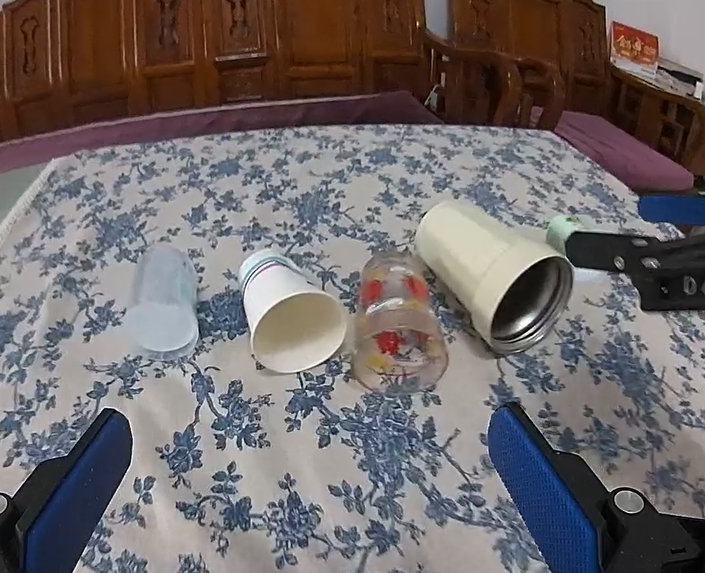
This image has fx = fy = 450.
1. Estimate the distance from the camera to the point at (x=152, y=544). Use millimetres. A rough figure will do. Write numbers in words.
Two hundred seven millimetres.
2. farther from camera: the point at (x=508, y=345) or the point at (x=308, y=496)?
The point at (x=508, y=345).
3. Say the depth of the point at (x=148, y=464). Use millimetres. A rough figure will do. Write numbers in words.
Two hundred forty-eight millimetres.
